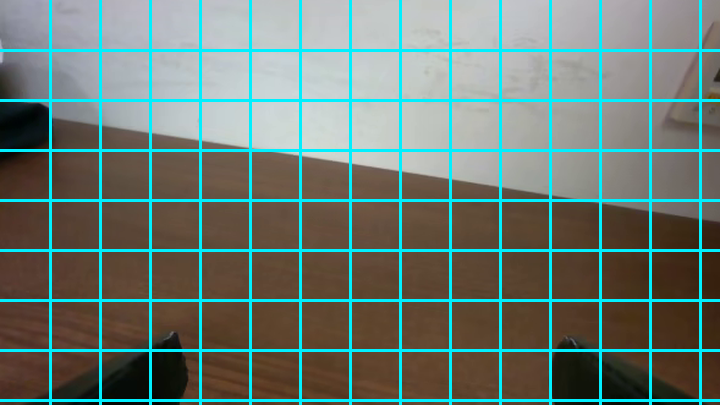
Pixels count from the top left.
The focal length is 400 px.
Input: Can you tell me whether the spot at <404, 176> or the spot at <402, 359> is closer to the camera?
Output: The spot at <402, 359> sits closer.
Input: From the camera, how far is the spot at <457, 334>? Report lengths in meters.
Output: The spot at <457, 334> sits about 0.333m away.
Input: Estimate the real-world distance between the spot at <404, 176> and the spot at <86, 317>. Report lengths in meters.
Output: roughly 0.430m
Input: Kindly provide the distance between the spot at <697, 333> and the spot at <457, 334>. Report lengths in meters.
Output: Somewhere around 0.239m.
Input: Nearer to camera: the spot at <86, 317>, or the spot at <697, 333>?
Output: The spot at <86, 317> is closest.
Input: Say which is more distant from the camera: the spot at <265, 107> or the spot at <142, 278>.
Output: The spot at <265, 107> is the more distant one.
